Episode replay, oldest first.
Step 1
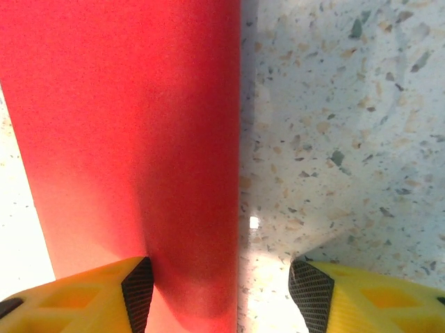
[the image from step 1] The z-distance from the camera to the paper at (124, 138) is 9cm.
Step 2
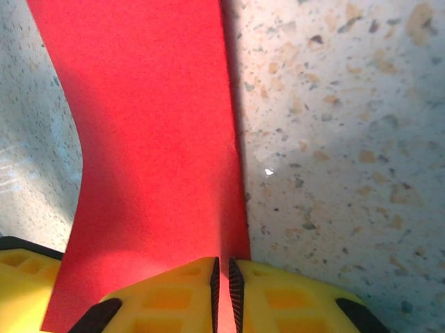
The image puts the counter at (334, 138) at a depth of 6cm.
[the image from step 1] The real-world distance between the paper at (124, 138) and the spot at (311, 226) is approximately 6cm.
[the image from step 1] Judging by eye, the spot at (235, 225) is 9cm from the camera.
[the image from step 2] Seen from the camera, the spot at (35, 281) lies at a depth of 13cm.
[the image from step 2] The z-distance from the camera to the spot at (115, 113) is 10cm.
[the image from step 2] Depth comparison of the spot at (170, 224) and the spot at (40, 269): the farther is the spot at (40, 269).
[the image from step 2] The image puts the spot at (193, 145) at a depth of 8cm.
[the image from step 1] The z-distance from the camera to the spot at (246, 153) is 8cm.
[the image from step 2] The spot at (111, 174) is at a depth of 11cm.
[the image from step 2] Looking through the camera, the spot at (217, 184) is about 8cm away.
